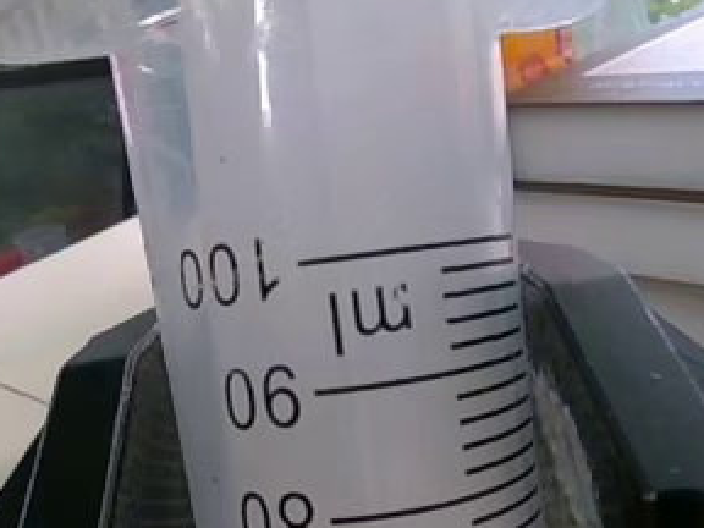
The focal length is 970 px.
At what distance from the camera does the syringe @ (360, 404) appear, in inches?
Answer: 3.1 inches
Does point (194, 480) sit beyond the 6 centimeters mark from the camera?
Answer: yep
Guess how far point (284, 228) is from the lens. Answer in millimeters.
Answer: 77 millimeters
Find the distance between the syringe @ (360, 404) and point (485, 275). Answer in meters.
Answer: 0.015 meters
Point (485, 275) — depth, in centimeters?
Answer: 8.1 centimeters
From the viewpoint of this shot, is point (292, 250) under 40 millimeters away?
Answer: nope
